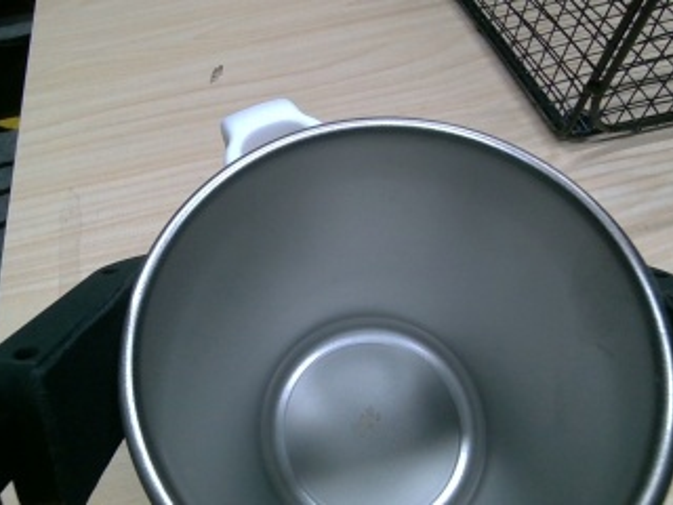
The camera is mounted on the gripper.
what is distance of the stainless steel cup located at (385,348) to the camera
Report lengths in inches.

The camera is separated from the stainless steel cup located at (385,348) by 4.3 inches.

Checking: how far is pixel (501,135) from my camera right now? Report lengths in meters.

The z-distance from the camera to pixel (501,135) is 0.227 meters.

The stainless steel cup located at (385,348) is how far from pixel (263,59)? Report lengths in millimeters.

Between pixel (263,59) and the stainless steel cup located at (385,348), the distance is 214 millimeters.

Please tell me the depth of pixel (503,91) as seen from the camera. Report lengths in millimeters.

The distance between the lens and pixel (503,91) is 244 millimeters.

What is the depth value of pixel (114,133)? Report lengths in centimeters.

From the lens, pixel (114,133) is about 24.0 centimeters away.

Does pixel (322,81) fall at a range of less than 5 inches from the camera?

No

